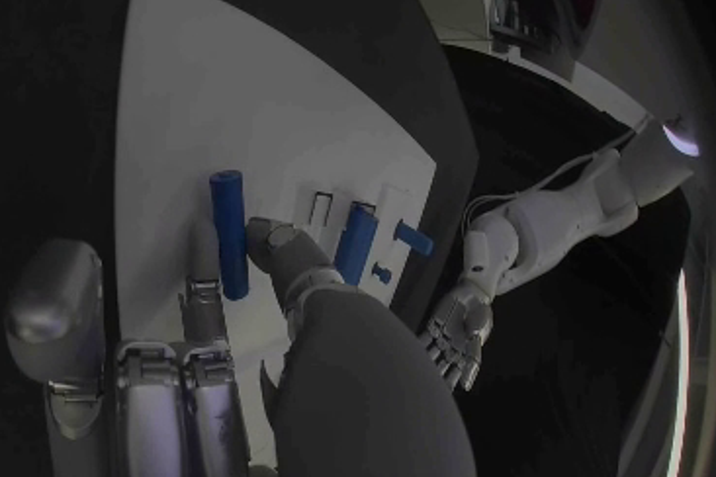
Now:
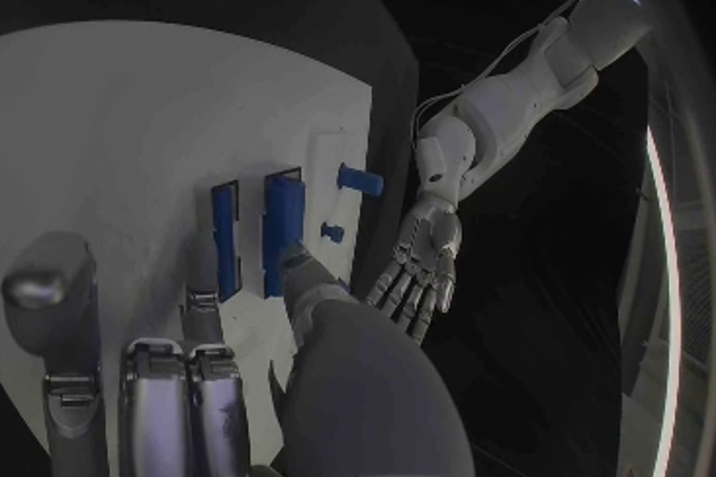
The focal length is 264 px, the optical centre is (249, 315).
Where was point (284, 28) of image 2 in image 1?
[383, 88]
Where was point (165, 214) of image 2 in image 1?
[270, 197]
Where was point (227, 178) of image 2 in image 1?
[319, 192]
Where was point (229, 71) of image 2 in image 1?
[340, 107]
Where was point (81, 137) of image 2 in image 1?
[232, 103]
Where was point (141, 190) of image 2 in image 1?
[260, 169]
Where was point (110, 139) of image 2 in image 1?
[251, 117]
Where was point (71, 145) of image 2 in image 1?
[224, 105]
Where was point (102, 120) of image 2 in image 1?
[250, 99]
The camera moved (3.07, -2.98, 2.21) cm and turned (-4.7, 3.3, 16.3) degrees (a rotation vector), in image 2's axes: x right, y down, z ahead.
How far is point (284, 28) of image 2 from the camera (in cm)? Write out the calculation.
Match in image 1: (383, 88)
Lens distortion: too large to triangulate
Depth ≈ 15.5 cm
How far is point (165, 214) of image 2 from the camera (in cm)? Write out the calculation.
Match in image 1: (270, 197)
Lens distortion: too large to triangulate
Depth ≈ 13.5 cm
